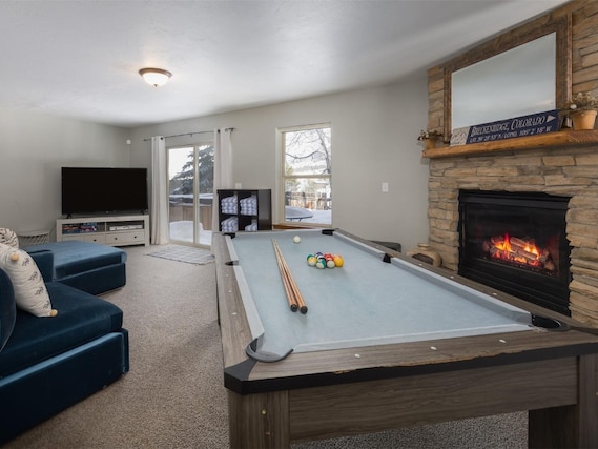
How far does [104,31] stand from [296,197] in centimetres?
299

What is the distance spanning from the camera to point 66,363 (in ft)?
5.62

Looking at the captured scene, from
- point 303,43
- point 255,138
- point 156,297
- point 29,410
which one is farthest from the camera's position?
point 255,138

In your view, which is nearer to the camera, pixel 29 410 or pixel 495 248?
pixel 29 410

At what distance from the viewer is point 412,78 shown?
3.79 m

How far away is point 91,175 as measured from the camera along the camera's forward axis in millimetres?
5991

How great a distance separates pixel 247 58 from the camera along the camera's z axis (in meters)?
3.19

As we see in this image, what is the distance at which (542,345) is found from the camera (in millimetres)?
939

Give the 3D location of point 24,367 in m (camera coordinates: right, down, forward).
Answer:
(-1.30, 0.67, 1.57)

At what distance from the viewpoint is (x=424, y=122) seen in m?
3.78

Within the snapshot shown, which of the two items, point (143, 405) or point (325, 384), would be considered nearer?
point (325, 384)

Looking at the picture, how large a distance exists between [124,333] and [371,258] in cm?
160

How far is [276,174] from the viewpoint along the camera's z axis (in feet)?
16.4

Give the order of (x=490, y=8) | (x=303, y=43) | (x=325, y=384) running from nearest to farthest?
(x=325, y=384) < (x=490, y=8) < (x=303, y=43)

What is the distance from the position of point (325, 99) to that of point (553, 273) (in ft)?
10.4

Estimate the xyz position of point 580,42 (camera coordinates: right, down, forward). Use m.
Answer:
(1.88, -1.21, 2.30)

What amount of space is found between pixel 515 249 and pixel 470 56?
1761 mm

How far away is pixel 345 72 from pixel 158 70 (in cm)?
194

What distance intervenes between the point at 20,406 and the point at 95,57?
296 centimetres

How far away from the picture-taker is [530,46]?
258cm

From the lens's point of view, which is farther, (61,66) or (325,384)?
(61,66)

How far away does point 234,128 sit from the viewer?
17.6ft

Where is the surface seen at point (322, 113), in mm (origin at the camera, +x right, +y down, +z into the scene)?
(306, -1486, 4518)
